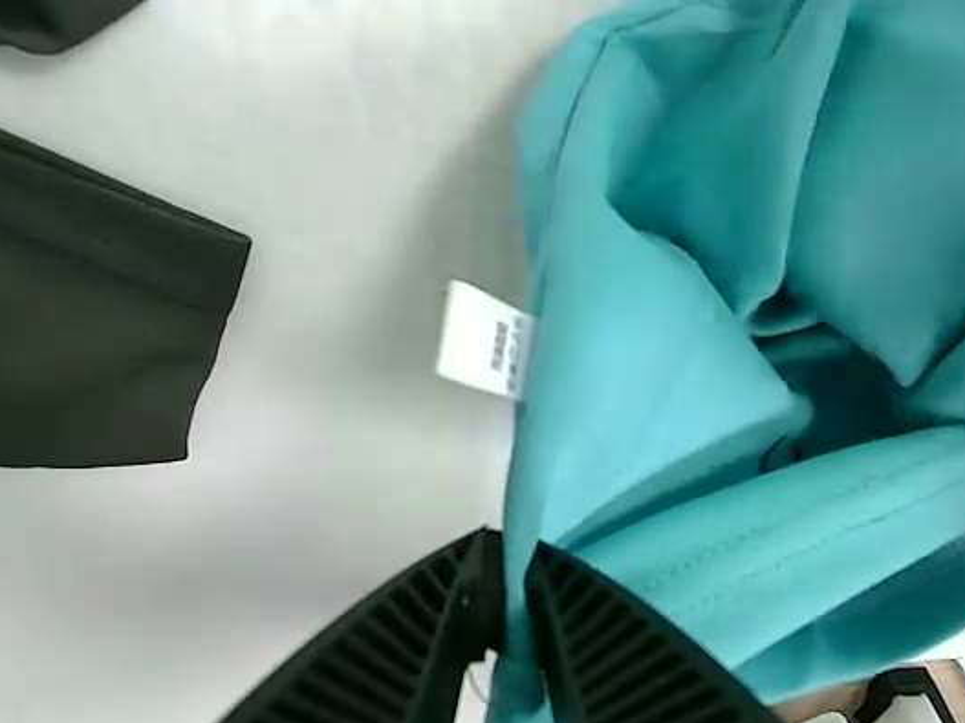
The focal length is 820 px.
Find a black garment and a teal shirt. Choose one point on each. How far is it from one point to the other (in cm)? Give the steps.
Black garment: pixel (103, 288), depth ≈ 18.2 cm
Teal shirt: pixel (832, 229), depth ≈ 16.1 cm
Difference across the image ≈ 15.3 cm
Depth difference = 18.2 - 16.1 = 2.1 cm
Straight-line distance = sqrt(difference across the image^2 + depth difference^2) = sqrt(15.3^2 + 2.1^2) = 15.4 cm
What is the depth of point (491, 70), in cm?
17.0
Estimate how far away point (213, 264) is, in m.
0.18
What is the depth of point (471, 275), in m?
0.19
